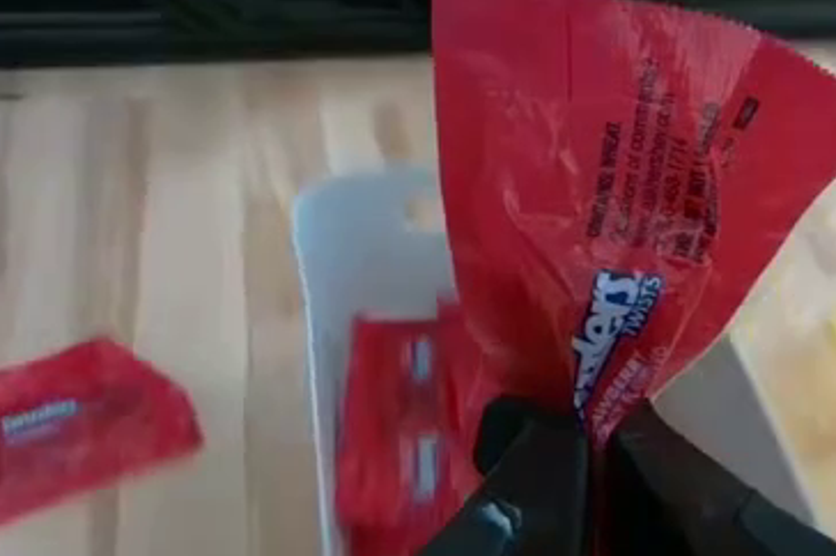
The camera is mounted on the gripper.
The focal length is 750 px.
To fit around the red candy packet at (653, 134), the fingers should spread 0.05 meters.
